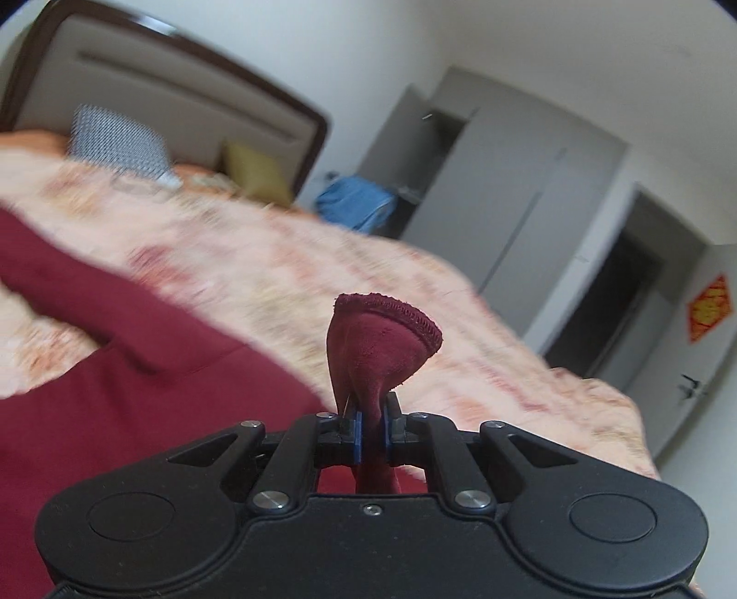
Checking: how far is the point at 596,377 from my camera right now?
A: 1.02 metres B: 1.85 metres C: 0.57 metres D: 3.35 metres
D
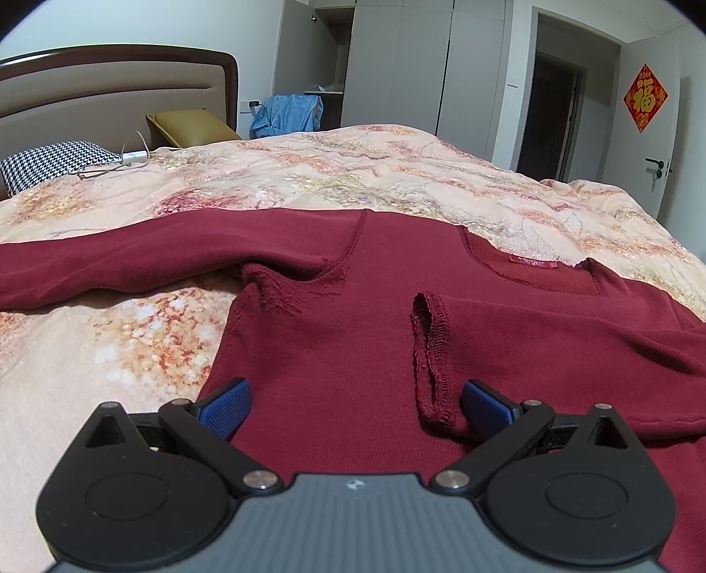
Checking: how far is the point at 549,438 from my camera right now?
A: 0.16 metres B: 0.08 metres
B
